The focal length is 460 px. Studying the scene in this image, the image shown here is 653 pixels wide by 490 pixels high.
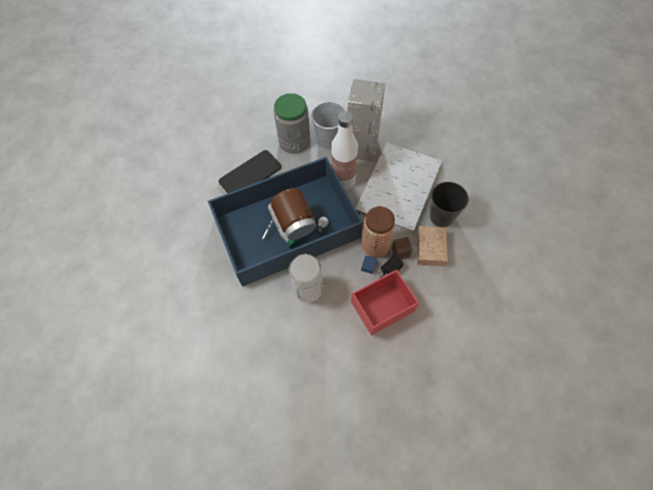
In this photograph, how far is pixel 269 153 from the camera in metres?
1.19

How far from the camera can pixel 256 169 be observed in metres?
1.17

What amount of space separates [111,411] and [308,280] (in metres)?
0.48

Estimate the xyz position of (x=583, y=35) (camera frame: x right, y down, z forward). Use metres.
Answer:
(0.768, -0.628, 1.371)

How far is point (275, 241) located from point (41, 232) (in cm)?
57.3

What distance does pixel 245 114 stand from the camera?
1260 millimetres

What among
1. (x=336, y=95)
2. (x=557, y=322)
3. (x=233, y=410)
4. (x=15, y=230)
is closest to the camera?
(x=233, y=410)

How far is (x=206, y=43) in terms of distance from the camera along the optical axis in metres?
1.39

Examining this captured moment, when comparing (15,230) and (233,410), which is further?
(15,230)

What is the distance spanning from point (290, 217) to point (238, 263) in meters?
0.18

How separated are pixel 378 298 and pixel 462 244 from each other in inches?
9.63

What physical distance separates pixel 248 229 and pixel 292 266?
227 mm

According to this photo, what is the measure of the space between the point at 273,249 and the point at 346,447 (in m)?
0.46

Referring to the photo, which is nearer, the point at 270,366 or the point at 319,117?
the point at 270,366

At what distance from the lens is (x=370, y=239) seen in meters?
0.98

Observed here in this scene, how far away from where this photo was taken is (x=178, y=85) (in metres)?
1.31

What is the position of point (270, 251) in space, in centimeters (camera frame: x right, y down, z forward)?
(-13.0, 1.6, 107.2)

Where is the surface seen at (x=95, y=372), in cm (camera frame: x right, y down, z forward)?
(-48.5, 26.7, 96.0)

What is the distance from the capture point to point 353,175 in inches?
43.56

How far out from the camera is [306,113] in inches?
43.34

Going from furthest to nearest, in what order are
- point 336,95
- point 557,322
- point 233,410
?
point 336,95, point 557,322, point 233,410

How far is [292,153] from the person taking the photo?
1.19 metres

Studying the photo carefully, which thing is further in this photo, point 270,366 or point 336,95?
point 336,95
